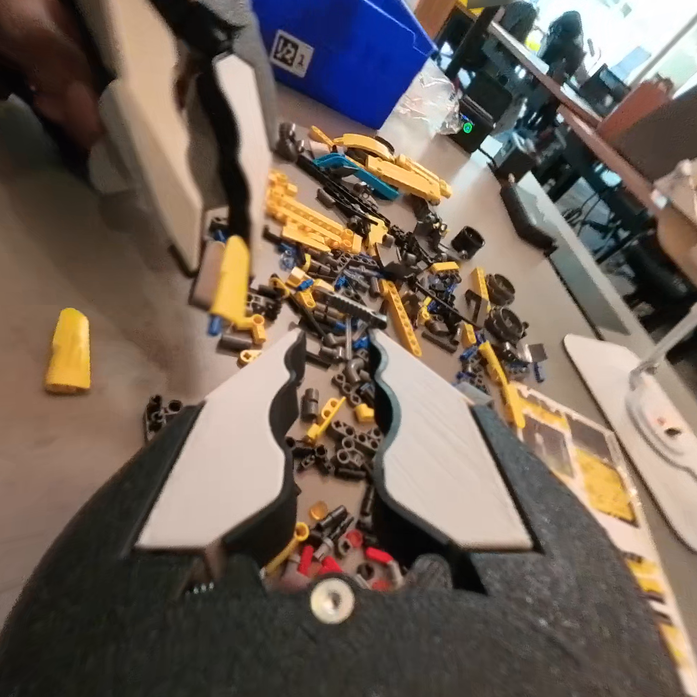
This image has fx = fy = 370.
How far is pixel (57, 624) from where the picture was taken in centimetres? -> 5.0
Estimate how far from the lens pixel (312, 599) is. In centimetres, please. -> 4.9
Can you tell if pixel (168, 350) is more than 40 centimetres away from the camera? Answer yes or no. -> No.
Compared with pixel (219, 59), is pixel (14, 167) farther from the camera? Answer yes or no. -> Yes.
